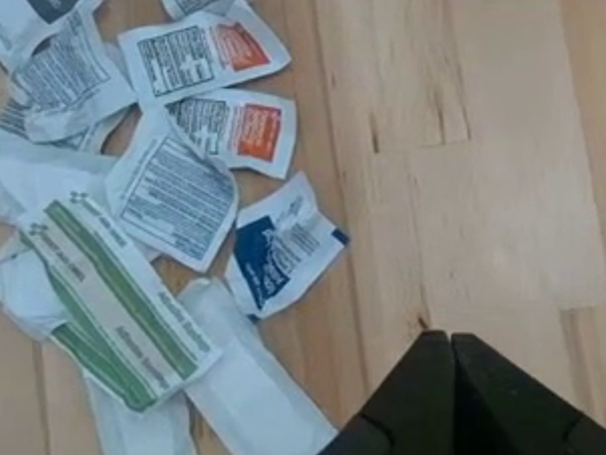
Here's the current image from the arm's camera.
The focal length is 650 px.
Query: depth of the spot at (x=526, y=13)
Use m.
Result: approximately 0.25 meters
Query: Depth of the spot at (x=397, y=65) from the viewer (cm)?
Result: approximately 26 centimeters
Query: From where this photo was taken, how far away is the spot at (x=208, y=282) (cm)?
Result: approximately 25 centimeters
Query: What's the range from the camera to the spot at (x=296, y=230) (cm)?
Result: approximately 25 centimeters
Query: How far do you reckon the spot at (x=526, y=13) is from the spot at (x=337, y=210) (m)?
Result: approximately 0.11 meters
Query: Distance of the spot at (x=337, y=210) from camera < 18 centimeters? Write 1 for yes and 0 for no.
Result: 0
